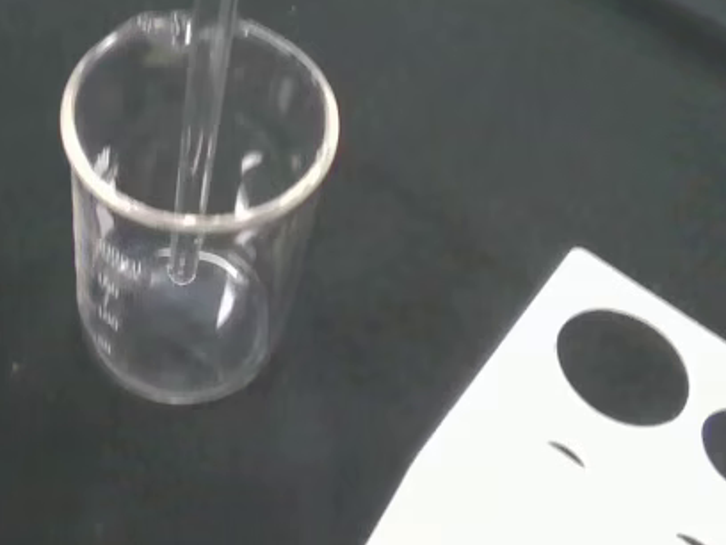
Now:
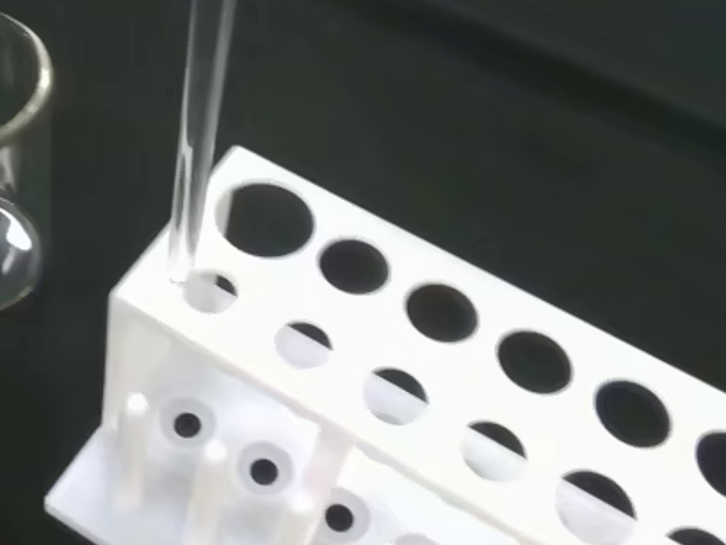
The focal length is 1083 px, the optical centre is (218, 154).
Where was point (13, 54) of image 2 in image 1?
[287, 91]
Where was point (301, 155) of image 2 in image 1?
[593, 237]
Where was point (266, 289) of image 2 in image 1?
[627, 470]
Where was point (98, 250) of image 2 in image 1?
[338, 331]
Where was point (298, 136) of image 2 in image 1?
[589, 211]
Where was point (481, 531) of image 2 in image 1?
out of view
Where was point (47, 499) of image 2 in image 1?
out of view
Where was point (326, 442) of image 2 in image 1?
out of view
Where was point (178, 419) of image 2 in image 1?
out of view
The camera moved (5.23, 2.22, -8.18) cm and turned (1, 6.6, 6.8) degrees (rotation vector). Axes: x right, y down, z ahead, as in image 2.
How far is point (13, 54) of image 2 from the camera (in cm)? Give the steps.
In image 1: (287, 91)
Lens distortion: small
With the camera's turn undone = (287, 91) rotated by (-1, -6.6, -6.8) degrees = (156, 110)
Shift in x = 156 - 13 = 143 px
Pixels from centre = 156 - 218 = -62 px
Depth = (focal length × move right - pixels from centre × move ahead) / shift = (1083 × 5.23 - (-62) × (-8.18)) / 143 = (5664.09 - 507.16) / 143 = 5156.93 / 143 = 36.1 cm
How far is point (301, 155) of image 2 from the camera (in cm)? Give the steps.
In image 1: (593, 237)
Lens distortion: small
With the camera's turn undone = (593, 237) rotated by (-1, -6.6, -6.8) degrees = (467, 217)
Shift in x = 467 - 301 = 166 px
Pixels from centre = 467 - 218 = 249 px
Depth = (focal length × move right - pixels from centre × move ahead) / shift = (1083 × 5.23 - 249 × (-8.18)) / 166 = (5664.09 - (-2036.82)) / 166 = 7700.91 / 166 = 46.4 cm
